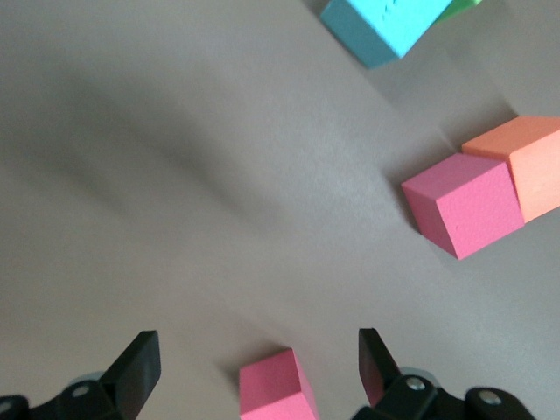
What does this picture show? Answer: It shows several colored blocks, including pink, orange, blue and a bit of green, on a plain grey surface, with two black gripper fingers at the bottom edge.
What depth would a depth sensor at the camera report for the pink-red block near <276, 390>, in m? Round it. Reply in plain English. Answer: Its depth is about 0.30 metres.
The spot at pixel <54, 32> and the spot at pixel <460, 325>: distance, in m? Round it. Reply in plain English. Answer: approx 0.45 metres
For this image, determine the depth of the spot at pixel <283, 114>. Use m. Round it. Reply in plain English. Answer: Roughly 0.28 metres.
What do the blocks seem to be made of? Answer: They seem to be made of foam or a similar material with a matte, slightly speckled surface.
